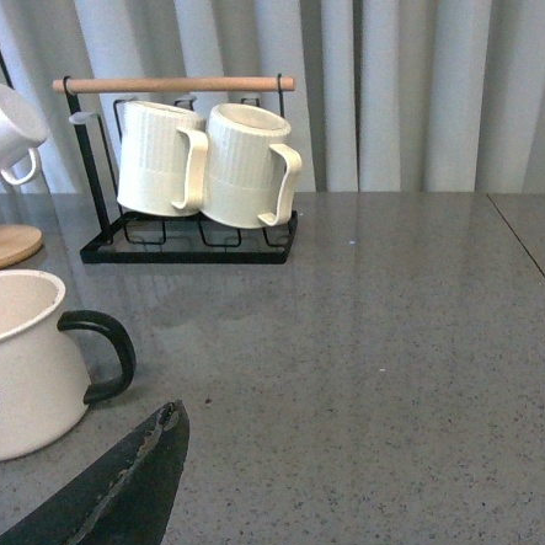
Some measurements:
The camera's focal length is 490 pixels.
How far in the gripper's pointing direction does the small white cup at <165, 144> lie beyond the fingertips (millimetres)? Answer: Roughly 392 mm
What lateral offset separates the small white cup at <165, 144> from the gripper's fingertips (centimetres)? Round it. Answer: Left by 16 cm
